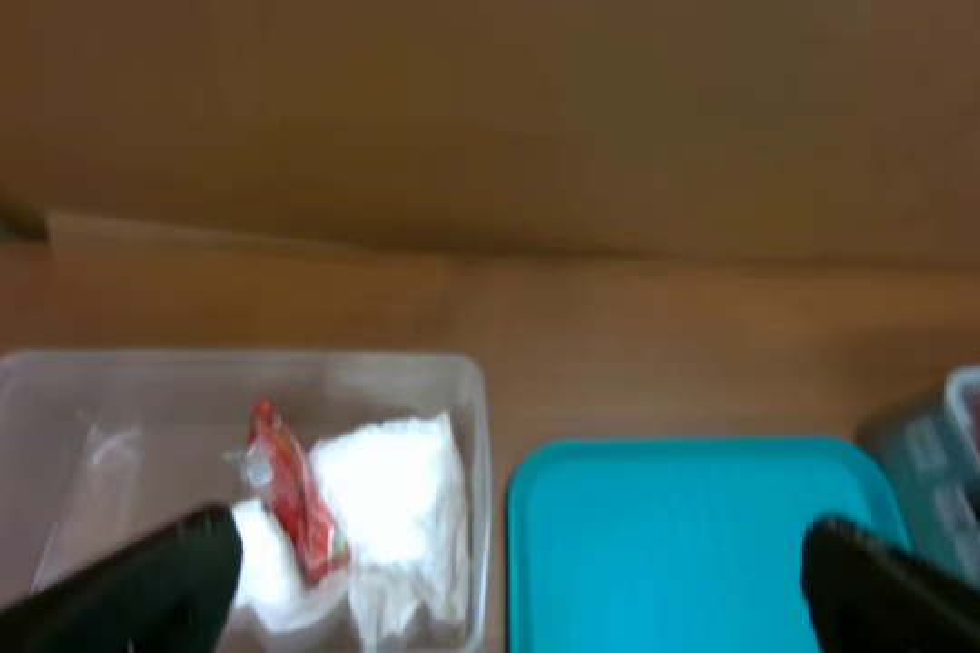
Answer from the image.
Input: Measured side to side, is the red wrapper located at x=278, y=470 larger than 2 centimetres?
Output: yep
Input: Report the depth value at the red wrapper located at x=278, y=470. [cm]
Output: approximately 41.9 centimetres
Input: What's the camera's distance to the teal tray located at x=657, y=525 (cm)?
Output: approximately 44.9 centimetres
